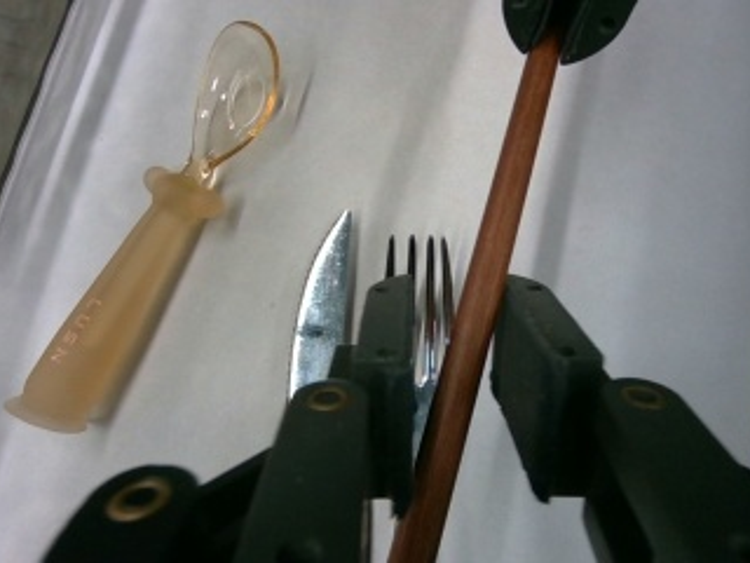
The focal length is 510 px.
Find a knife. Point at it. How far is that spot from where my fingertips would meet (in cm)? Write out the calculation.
Where the fingertips would meet: pixel (455, 315), depth ~ 11.4 cm
Knife: pixel (319, 313), depth ~ 15.2 cm
Forward = object depth - fingertip depth = 15.2 - 11.4 = 3.8 cm
Right of the fingertips ~ -3.7 cm
Down from the fingertips ~ 0.2 cm
Straight-line distance = sqrt(forward**2 + right**2 + down**2) = sqrt(3.8**2 + (-3.7)**2 + 0.2**2) = 5.3 cm
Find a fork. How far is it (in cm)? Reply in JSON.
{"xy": [430, 329], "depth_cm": 14.6}
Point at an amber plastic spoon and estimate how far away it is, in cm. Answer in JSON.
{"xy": [137, 282], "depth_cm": 14.7}
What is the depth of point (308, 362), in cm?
14.9
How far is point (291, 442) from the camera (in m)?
0.061
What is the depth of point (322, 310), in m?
0.152
